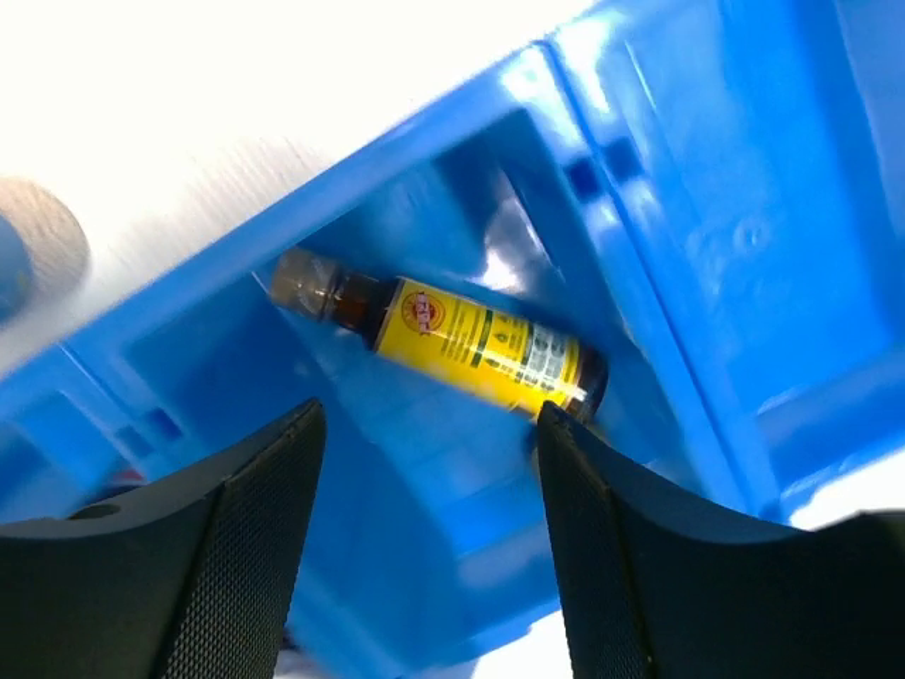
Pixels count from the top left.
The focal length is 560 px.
Which way is the blue plastic bin at (620, 204), left or right of the gripper jaws?
The blue plastic bin at (620, 204)? right.
Depth to the slim brown bottle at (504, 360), please.
231 mm, roughly.
am I lined up on the slim brown bottle to within 30 mm
Reply YES or NO.
NO
From where this photo was taken, how far away is the blue plastic bin at (620, 204)?
Estimated at 146 mm.
